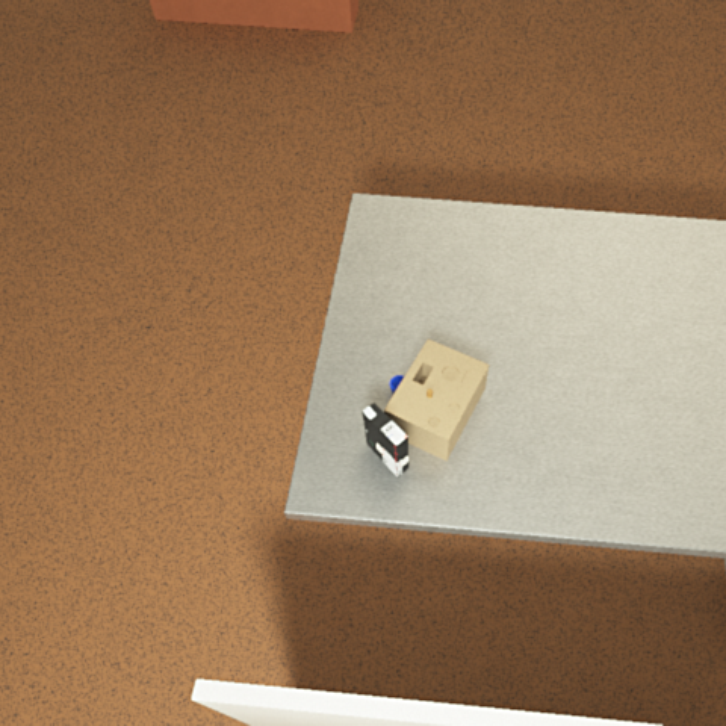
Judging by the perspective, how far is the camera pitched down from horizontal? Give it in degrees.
57°
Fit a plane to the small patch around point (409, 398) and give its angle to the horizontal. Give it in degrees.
0°
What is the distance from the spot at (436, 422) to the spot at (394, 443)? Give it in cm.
9 centimetres
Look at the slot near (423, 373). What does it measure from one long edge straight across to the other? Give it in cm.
2 centimetres
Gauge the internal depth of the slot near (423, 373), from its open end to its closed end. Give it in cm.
4 centimetres
